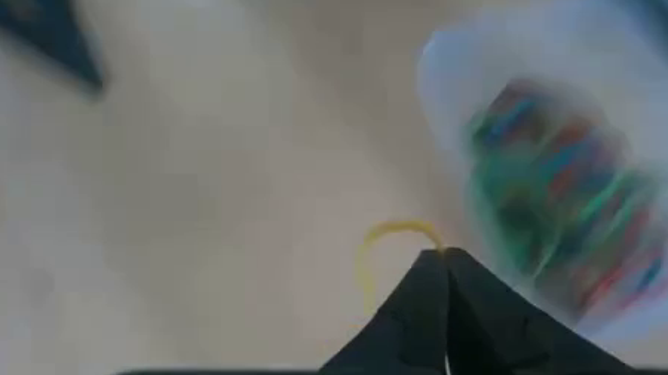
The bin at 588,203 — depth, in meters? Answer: 0.283 m
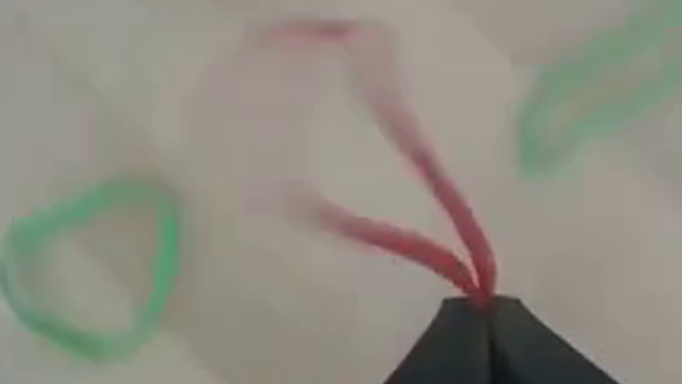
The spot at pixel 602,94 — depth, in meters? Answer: 0.245 m
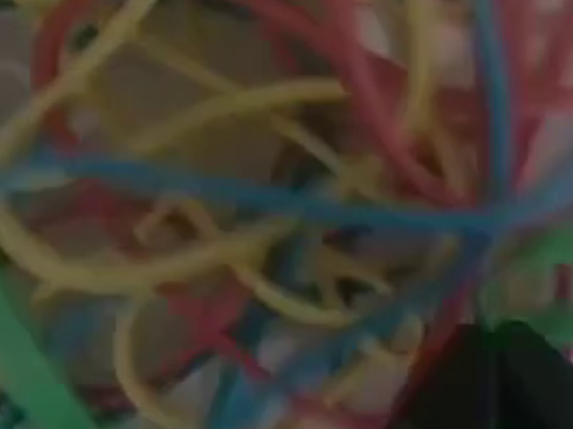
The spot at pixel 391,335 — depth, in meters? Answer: 0.106 m
